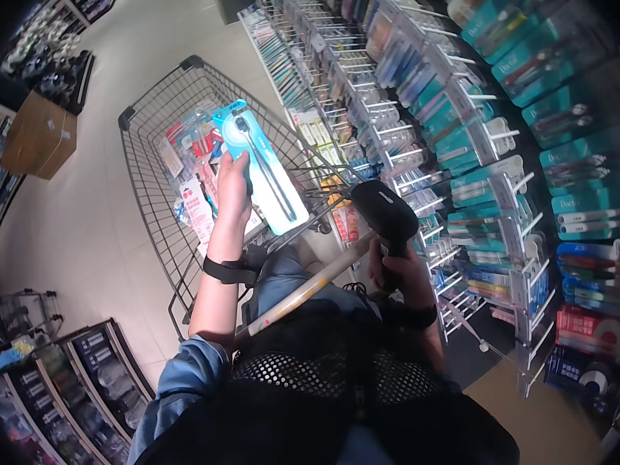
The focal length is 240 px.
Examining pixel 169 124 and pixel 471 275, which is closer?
pixel 471 275

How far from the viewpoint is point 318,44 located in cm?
53.8

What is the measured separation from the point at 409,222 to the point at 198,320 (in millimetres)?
336

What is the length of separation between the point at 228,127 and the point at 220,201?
0.13m

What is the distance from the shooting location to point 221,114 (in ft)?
1.13

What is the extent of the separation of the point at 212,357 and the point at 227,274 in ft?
0.40

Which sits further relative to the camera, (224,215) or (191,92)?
(191,92)

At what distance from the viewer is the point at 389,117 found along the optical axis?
23.10 inches

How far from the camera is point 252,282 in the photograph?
13.44 inches

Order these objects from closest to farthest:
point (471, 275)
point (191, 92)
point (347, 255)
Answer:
point (347, 255)
point (471, 275)
point (191, 92)

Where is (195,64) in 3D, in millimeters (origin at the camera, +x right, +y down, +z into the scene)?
(-389, -573, 590)

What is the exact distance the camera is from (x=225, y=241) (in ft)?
1.05

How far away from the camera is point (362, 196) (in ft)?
1.04

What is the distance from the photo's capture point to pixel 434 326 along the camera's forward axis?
33.5 cm

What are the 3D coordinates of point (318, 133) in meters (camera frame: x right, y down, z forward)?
(0.045, -0.514, 1.160)

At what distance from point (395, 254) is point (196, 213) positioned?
2.030ft

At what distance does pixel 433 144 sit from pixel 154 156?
961mm

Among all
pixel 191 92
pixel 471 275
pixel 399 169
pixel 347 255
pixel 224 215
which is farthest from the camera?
pixel 191 92

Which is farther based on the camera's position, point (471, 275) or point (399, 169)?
point (399, 169)

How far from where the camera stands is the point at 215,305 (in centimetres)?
32.1

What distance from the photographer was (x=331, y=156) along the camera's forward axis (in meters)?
1.17

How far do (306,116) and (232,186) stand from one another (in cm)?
106.7

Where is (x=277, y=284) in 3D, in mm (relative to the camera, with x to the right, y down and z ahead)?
(-79, 126, 565)
